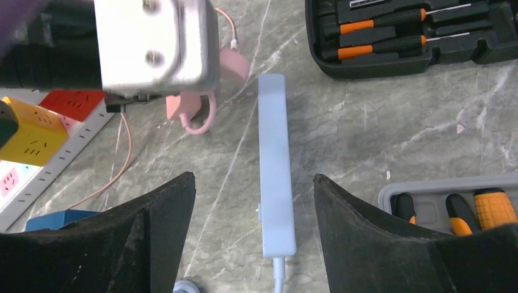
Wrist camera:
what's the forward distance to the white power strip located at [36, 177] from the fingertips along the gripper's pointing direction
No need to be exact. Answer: I'd say 12 centimetres.
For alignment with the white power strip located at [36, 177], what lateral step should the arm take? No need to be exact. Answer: Close to 31 centimetres to the left.
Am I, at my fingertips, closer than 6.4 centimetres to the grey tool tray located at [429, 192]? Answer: No
